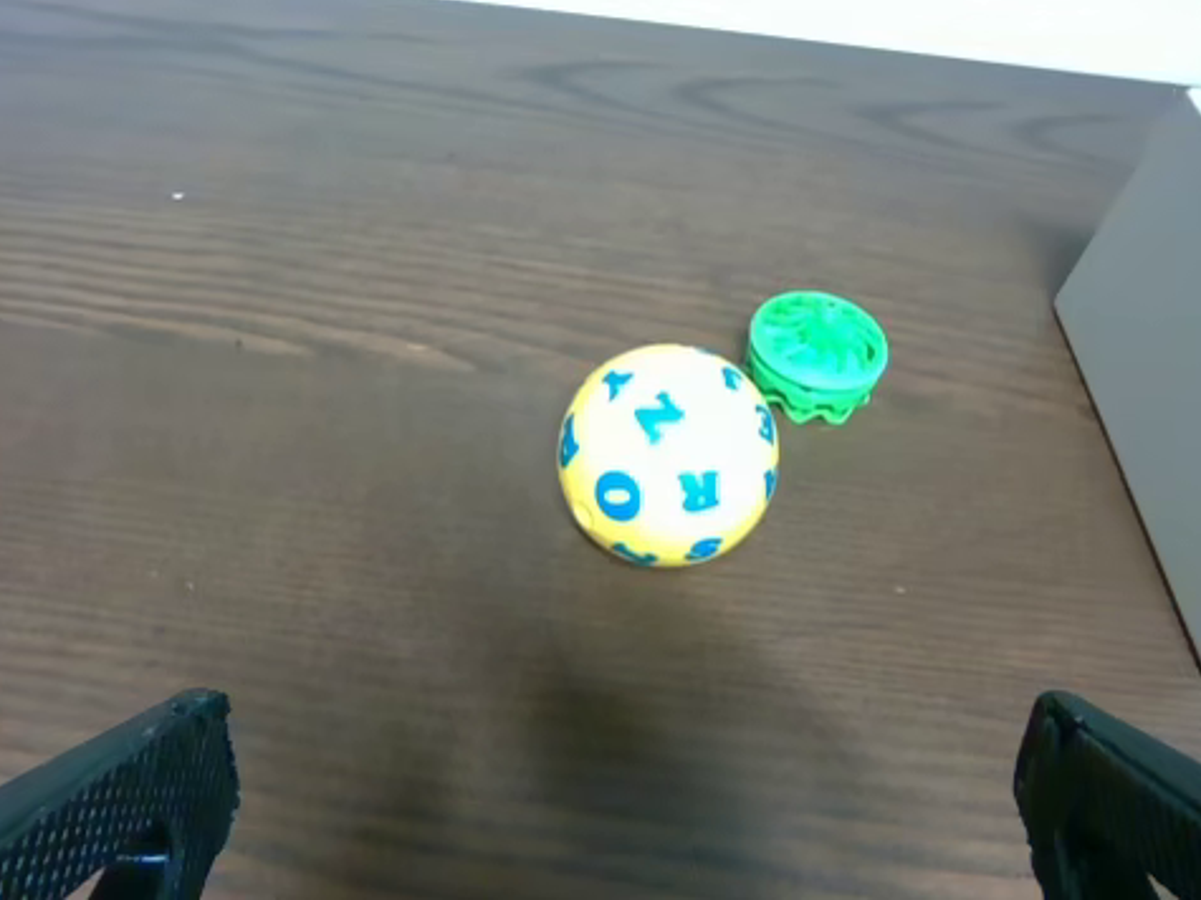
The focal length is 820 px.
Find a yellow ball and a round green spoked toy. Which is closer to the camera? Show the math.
Yellow ball: pixel (668, 436), depth ~ 21.7 cm
Round green spoked toy: pixel (820, 352), depth ~ 30.3 cm
Depths: 21.7 < 30.3
Closer: yellow ball
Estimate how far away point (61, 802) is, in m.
0.069
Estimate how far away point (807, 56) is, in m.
0.531
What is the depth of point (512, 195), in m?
0.391
